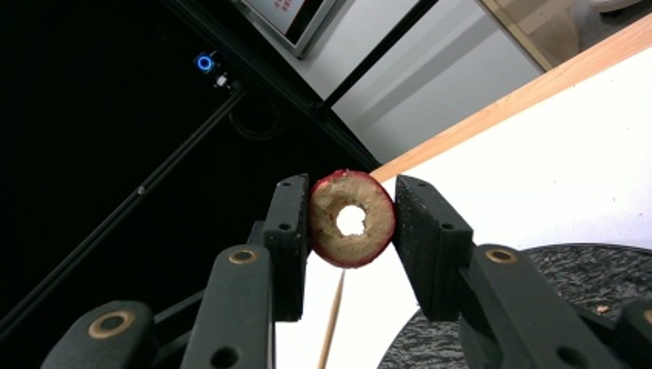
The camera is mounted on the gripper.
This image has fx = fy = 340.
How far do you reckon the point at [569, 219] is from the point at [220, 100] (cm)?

140.0 cm

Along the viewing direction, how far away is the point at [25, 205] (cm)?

100.7 cm

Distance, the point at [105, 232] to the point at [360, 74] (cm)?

102.3 cm

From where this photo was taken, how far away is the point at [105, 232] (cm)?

105.5 cm

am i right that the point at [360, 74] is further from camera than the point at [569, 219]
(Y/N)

Y

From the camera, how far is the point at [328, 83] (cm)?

165.2 cm

